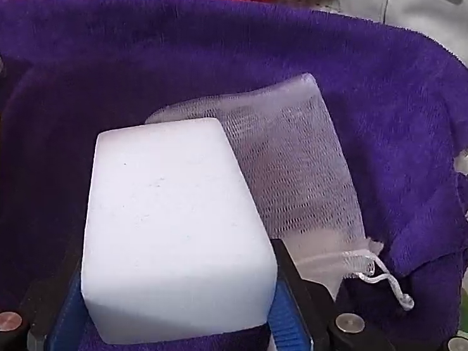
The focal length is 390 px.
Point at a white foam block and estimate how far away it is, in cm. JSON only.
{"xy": [178, 258], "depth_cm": 9.5}
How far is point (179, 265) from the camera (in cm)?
9.3
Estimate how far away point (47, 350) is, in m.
0.066
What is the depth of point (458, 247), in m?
0.108
